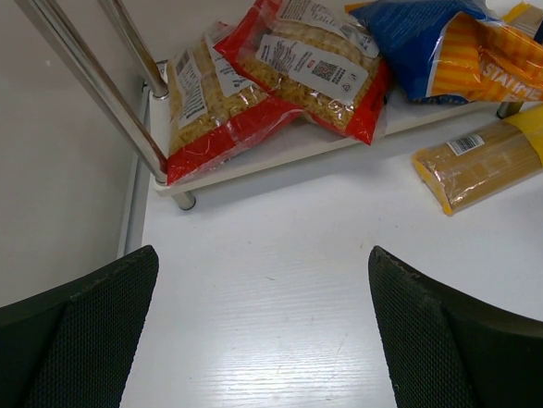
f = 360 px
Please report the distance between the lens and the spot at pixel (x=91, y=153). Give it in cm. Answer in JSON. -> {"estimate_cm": 52.2}
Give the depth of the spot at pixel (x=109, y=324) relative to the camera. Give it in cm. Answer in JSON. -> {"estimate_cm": 10.6}
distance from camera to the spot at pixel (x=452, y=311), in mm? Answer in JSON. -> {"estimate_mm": 80}
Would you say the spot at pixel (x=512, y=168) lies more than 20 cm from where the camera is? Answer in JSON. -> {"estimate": true}
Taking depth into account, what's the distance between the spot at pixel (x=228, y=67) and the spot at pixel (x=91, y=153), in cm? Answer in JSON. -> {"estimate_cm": 25.4}
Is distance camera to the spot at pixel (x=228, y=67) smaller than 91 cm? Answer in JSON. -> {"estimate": true}
